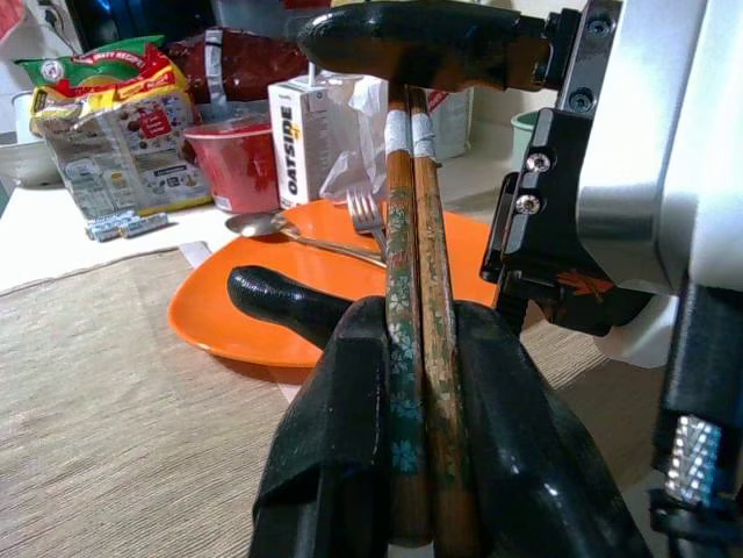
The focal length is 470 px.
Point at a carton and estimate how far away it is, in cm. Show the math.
Location: (304, 133)
Endpoints: (297, 79), (308, 202)
Size in the image = sqrt((308 - 297)^2 + (202 - 79)^2) = 123 px
True size ≈ 11.0 cm
Depth = focal length * true size / size in the image = 470 * 11.0 / 123 = 42.0 cm
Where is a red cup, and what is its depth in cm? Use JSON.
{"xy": [233, 161], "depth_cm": 45.9}
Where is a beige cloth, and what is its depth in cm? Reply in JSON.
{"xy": [106, 385], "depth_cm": 26.0}
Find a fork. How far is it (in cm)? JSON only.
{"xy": [368, 214], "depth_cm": 41.6}
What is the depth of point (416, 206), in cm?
11.1
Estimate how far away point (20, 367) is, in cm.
28.2
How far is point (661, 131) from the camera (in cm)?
6.2
